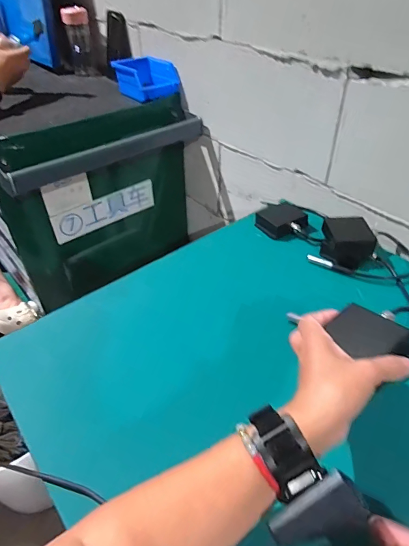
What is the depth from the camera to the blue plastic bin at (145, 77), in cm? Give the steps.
Edge pixels: (116, 79), (180, 80)
Actual size across the line of sight ≈ 15.4 cm
Size in the image = √((180 − 116)² + (80 − 79)²) = 64 px
Focal length ≈ 380 px
Depth = focal length × actual size ÷ size in the image = 380 × 15.4 ÷ 64 = 91.4 cm
